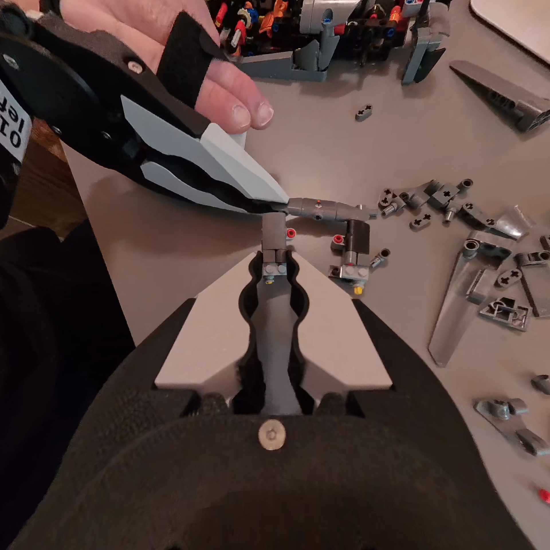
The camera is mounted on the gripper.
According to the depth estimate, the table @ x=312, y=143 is 8 inches from the camera.
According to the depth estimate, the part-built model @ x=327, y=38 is 7 inches from the camera.
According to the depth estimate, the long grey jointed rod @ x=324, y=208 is 6 inches from the camera.
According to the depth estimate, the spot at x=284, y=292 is 6 inches from the camera.
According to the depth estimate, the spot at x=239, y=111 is 5 inches from the camera.
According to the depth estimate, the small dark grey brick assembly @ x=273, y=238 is 6 inches from the camera.
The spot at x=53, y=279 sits 10 inches from the camera.
